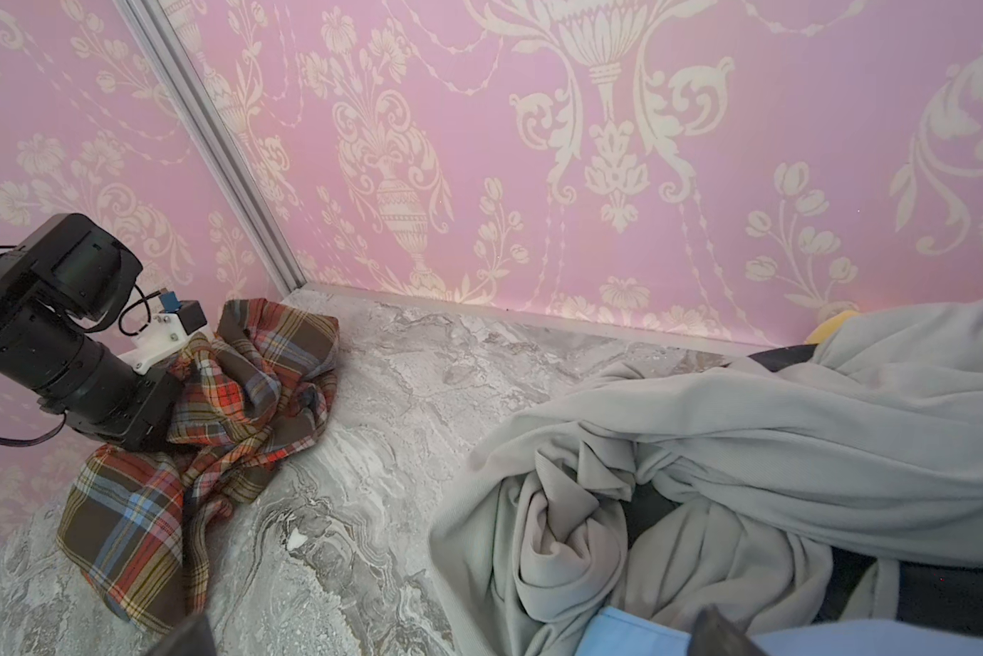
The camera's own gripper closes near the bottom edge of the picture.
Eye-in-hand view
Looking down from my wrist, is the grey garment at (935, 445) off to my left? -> nope
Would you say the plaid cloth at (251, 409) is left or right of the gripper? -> left
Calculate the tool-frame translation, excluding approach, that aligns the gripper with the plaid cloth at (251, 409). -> left by 0.190m, down by 0.165m
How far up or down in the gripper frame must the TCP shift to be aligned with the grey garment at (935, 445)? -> down by 0.038m
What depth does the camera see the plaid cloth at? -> ~0.477m
